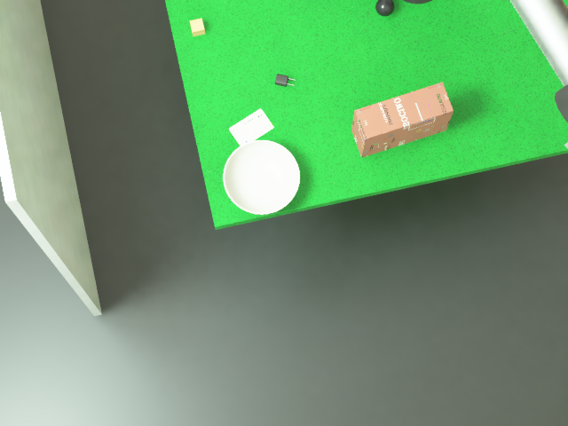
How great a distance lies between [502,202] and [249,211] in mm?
978

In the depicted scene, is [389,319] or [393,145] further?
[389,319]

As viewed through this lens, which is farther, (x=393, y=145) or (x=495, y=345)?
(x=495, y=345)

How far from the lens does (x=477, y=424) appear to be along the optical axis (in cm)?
355.8

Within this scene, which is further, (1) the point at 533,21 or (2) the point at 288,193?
(2) the point at 288,193

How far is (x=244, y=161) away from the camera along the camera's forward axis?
3.04 metres

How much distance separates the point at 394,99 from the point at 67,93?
1169 millimetres

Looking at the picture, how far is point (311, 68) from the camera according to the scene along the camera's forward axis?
10.198 ft

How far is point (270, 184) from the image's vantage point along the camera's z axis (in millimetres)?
3040

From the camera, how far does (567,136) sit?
3.07 m

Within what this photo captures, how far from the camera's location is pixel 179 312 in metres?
3.63

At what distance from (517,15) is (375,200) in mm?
751

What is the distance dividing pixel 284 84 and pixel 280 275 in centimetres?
72.2

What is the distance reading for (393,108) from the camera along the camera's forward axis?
2.94 meters

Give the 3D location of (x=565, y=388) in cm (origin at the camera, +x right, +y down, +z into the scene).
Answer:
(72.6, 45.2, 358.0)

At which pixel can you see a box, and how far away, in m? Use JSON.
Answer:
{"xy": [401, 120], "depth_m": 2.931}

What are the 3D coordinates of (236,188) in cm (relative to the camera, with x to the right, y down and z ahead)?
(-10.3, -5.3, 302.8)

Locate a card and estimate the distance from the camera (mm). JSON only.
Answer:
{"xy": [251, 128], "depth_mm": 3074}

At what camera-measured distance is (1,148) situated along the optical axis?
2.48 m
